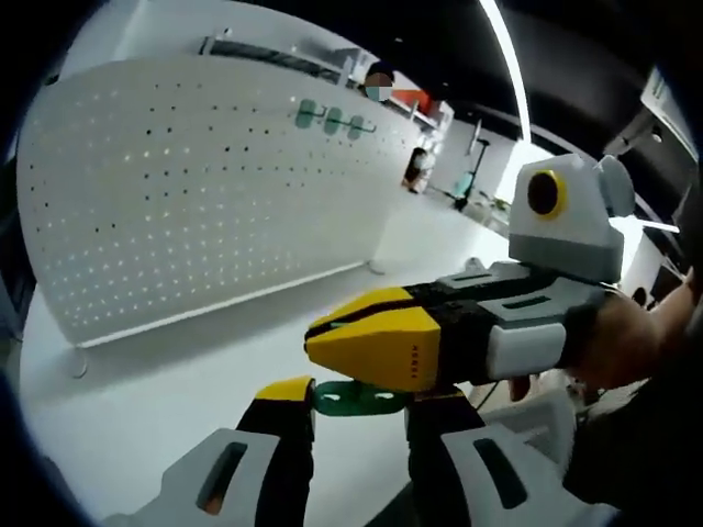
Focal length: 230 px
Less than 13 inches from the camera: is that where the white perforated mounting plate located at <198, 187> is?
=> yes
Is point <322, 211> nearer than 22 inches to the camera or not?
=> yes
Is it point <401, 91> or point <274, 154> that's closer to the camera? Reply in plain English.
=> Point <274, 154>, it seems.
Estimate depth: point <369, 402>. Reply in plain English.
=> It's about 3.5 inches away.
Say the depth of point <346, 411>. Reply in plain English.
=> 3.5 inches.
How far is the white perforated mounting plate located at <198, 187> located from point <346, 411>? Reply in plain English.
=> The distance is about 11.1 inches.
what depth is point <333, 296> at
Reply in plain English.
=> About 18.2 inches from the camera.
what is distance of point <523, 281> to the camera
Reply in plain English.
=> Its depth is about 3.9 inches.
